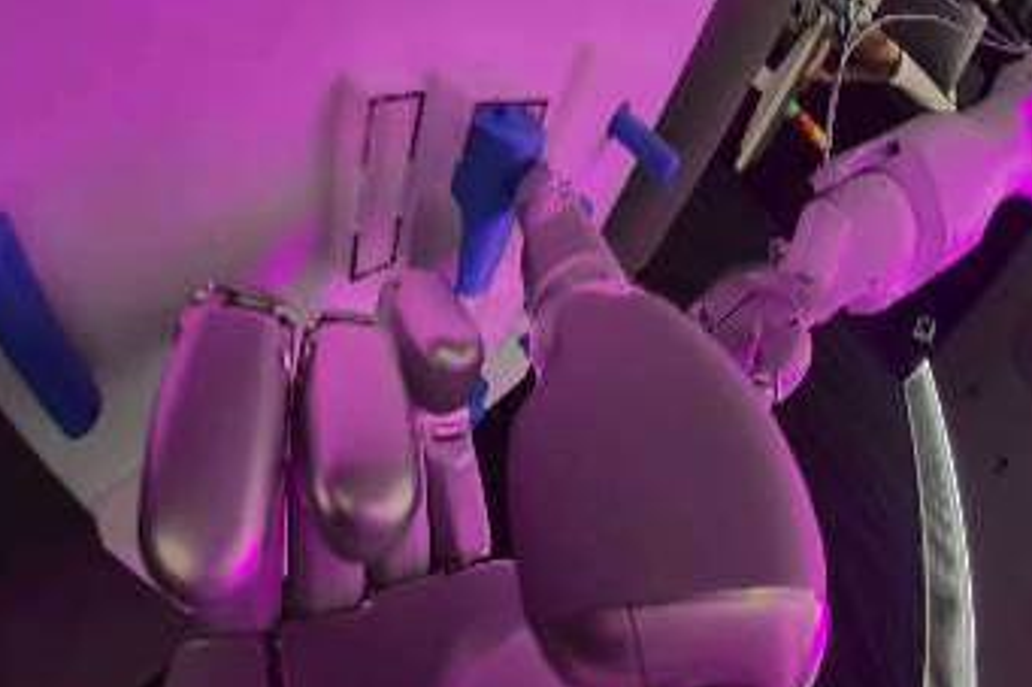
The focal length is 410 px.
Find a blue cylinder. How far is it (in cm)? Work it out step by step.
Pixel: (658, 158)
Opposite edges: (614, 115), (674, 174)
Size in the image = √((674 - 614)² + (174 - 115)²) = 84 px
True size ≈ 4.3 cm
Depth = focal length × true size / size in the image = 410 × 4.3 / 84 = 21.0 cm
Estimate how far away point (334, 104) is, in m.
0.10
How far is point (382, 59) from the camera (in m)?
0.10
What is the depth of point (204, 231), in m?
0.09
